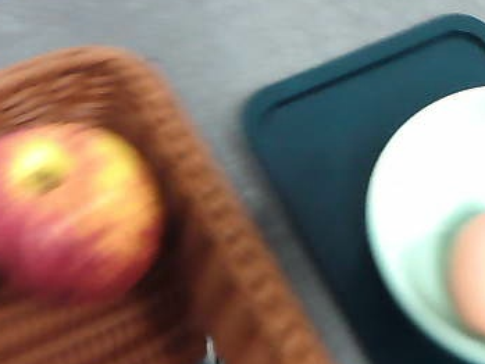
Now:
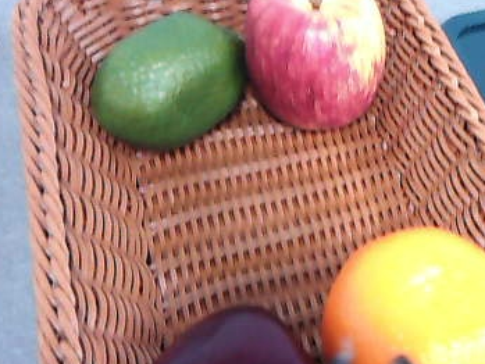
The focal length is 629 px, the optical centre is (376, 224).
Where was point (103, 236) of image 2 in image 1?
out of view
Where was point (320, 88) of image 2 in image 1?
[68, 285]
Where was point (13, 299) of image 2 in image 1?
out of view
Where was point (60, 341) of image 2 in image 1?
out of view
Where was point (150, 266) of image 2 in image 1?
out of view
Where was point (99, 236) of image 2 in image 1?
out of view
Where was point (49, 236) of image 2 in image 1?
out of view
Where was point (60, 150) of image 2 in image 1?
out of view
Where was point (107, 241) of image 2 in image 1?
out of view
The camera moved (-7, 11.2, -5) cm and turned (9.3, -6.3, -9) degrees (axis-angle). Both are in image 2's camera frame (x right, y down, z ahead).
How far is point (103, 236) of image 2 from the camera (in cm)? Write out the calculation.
In image 1: out of view, so can't triangulate
Depth ~ 26.6 cm
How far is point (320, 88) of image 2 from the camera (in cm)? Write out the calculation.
In image 1: (68, 285)
Lens distortion: small
With the camera's turn undone = (68, 285) rotated by (-9.3, 6.3, 9) degrees = (130, 342)
Disparity in y = 342 - 88 = 254 px
Pixels from centre = 342 - 224 = 118 px
Depth = (focal length * move down - pixels from centre * move ahead) / disparity = (629 * 11.2 - 118 * (-5)) / 254 = (7044.8 - (-590)) / 254 = 7634.8 / 254 = 30.1 cm
